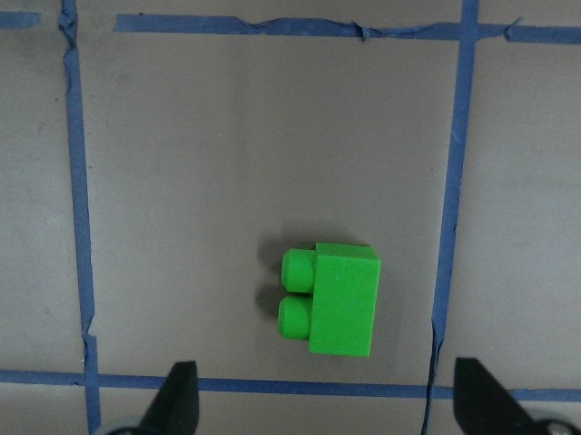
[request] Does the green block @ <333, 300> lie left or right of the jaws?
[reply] right
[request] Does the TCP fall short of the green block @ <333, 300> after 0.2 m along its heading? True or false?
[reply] False
